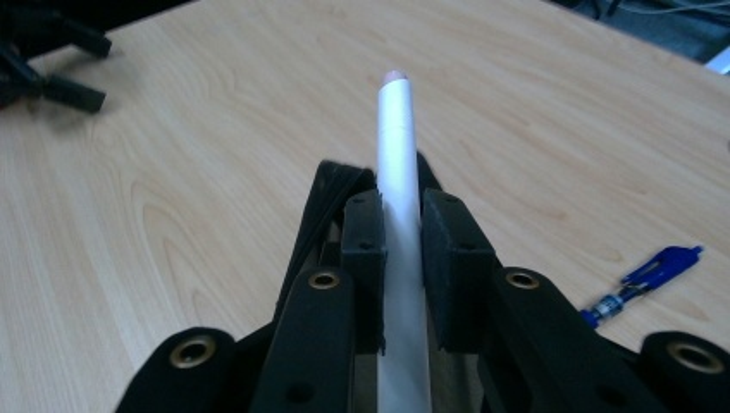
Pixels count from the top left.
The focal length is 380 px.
Q: does the camera sit more than 700 mm from the spot at pixel column 176, row 66
(Y/N)
A: N.
Q: does the camera sit more than 85 mm from the white pen seen at column 398, row 172
(Y/N)
A: Y.
Q: does the camera sit more than 35 mm from the spot at pixel column 510, row 281
(Y/N)
A: Y.
Q: does the camera sit more than 52 mm from the spot at pixel column 431, row 253
(Y/N)
A: Y.
Q: does the camera sit more than 330 mm from the blue pen seen at column 644, row 276
(Y/N)
A: N.
Q: does the camera sit more than 100 mm from the spot at pixel column 54, row 240
(Y/N)
A: Y.
Q: which of the spot at pixel column 176, row 116 and the spot at pixel column 634, row 286 does the camera see from farther away
A: The spot at pixel column 176, row 116.
Q: If I'm looking through this camera, how far away is the spot at pixel column 680, row 43? A rough figure will do.
A: 1376 mm.
